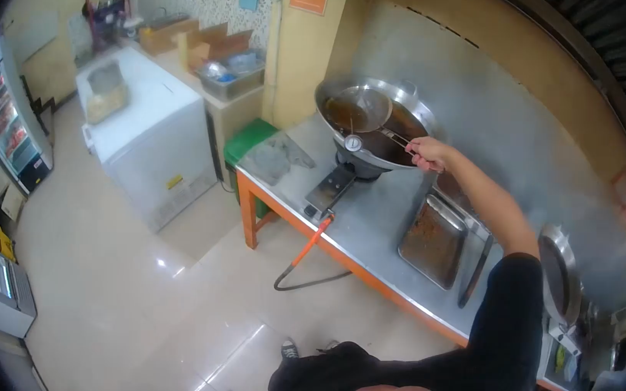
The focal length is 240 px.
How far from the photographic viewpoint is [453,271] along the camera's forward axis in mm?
796

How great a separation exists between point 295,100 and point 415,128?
68.3cm

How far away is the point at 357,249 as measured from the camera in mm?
811

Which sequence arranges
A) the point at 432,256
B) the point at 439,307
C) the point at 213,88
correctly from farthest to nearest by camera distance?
the point at 213,88, the point at 432,256, the point at 439,307

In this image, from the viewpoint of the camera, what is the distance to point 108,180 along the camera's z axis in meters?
0.849

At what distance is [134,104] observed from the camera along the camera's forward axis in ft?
2.977

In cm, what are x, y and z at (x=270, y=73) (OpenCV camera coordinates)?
(-25.0, -69.7, 121.8)

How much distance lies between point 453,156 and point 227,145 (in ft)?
3.885

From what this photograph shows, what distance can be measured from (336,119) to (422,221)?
0.554 metres

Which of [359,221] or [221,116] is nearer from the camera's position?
[359,221]

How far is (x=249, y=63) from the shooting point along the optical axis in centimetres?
131.0

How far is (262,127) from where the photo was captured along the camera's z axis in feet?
4.747

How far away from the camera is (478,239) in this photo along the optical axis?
933 mm

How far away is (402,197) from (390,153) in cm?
23.9

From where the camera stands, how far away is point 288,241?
1.590 metres

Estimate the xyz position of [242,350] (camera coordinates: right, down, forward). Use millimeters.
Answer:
(-439, 950, 1183)

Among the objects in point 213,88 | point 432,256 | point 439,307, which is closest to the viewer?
point 439,307

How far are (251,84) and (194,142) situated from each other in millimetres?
505

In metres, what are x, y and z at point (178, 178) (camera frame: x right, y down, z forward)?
(-0.844, -0.100, 1.314)

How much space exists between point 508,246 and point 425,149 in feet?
0.958

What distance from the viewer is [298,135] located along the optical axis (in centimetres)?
103.9

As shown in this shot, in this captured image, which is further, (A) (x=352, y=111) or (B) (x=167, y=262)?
(B) (x=167, y=262)
